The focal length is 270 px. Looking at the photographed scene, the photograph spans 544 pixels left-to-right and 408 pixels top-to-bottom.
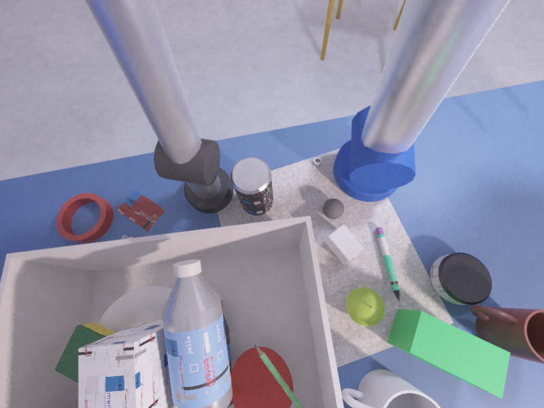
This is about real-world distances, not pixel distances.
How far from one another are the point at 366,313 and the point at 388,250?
13.0 centimetres

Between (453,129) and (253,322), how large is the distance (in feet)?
1.892

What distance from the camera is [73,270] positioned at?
0.448 meters

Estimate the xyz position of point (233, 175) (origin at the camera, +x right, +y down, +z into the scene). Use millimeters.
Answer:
(-61, -45, 425)

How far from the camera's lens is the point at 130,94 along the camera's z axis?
163.4 cm

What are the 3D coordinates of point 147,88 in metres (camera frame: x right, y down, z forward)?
(-0.131, -0.121, 0.279)

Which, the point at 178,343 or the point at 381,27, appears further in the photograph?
the point at 381,27

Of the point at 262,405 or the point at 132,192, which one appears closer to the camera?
the point at 262,405

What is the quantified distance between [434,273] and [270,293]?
0.288 m

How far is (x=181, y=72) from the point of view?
1.678 meters

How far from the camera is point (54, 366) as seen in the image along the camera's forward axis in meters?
0.389

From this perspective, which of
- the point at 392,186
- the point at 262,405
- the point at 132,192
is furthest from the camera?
the point at 132,192

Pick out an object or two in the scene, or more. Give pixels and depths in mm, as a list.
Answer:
- ball (333, 209): 487 mm
- marker (388, 262): 476 mm
- mug (513, 330): 376 mm

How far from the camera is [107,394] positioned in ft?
0.835

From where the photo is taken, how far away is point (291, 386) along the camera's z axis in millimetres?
370

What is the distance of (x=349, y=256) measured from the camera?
45.0cm

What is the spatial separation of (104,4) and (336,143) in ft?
1.505

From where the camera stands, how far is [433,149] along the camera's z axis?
0.563m
